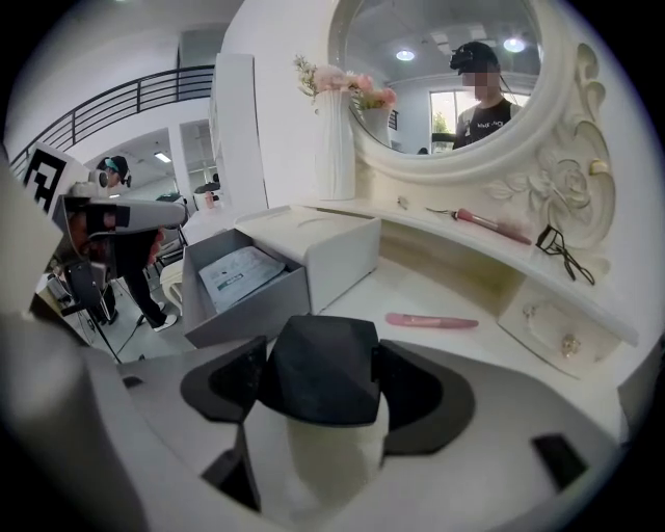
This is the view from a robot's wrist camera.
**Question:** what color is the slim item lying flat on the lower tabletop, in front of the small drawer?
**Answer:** pink

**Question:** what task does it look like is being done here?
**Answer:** It looks like items on a vanity table are being tidied or handled, though the exact step isn't clear.

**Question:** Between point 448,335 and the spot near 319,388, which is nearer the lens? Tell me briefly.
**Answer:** The spot near 319,388, it seems.

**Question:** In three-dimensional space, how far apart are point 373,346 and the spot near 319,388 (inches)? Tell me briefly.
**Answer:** Around 1.8 in.

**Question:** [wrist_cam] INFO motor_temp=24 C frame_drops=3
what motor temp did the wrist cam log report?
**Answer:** 24 C

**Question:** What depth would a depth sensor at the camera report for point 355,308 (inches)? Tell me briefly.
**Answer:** About 7.2 in.

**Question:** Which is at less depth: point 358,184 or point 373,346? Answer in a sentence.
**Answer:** Point 373,346 is in front.

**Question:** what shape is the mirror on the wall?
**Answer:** round or oval

